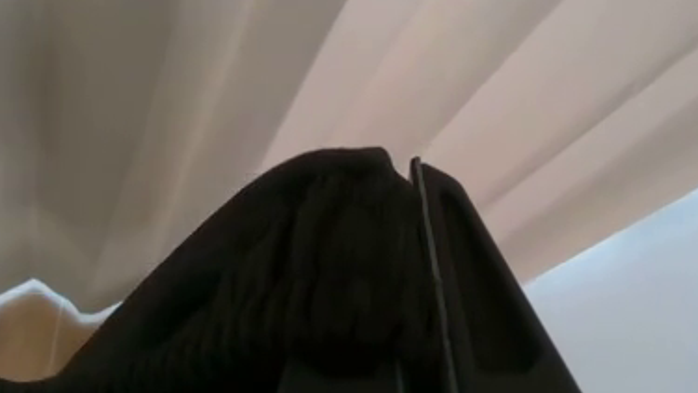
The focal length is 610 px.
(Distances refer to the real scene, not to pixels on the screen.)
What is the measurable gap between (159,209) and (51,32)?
36.6 centimetres

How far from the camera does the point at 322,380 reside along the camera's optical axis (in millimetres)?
85

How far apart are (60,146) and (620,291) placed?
85.0 centimetres

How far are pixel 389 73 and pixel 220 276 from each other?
1.938ft

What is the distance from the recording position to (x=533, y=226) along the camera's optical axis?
1.023 meters

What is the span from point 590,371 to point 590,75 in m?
0.525

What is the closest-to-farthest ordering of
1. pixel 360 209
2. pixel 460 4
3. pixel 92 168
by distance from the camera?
pixel 360 209, pixel 460 4, pixel 92 168

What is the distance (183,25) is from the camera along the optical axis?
1.982 feet

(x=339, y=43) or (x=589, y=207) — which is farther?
(x=589, y=207)

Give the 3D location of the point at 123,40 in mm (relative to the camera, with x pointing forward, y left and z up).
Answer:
(622, 229, 159)

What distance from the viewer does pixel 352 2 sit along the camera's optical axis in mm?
584

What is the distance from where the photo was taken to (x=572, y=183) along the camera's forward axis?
2.964 feet

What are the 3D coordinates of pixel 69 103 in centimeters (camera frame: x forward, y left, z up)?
(71.1, 32.5, 10.9)

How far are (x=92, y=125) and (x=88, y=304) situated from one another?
627mm

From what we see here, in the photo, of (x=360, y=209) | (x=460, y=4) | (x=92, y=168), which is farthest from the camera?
(x=92, y=168)

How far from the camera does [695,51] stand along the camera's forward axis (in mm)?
663

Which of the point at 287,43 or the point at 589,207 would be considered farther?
the point at 589,207

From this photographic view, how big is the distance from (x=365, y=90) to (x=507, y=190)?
1.082 ft

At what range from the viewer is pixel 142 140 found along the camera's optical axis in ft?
2.510

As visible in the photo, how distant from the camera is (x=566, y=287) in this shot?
1.054 meters

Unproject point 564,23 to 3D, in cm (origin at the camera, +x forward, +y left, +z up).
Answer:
(62.1, -22.2, 17.7)

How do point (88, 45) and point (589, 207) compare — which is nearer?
point (88, 45)

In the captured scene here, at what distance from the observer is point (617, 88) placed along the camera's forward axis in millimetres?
715
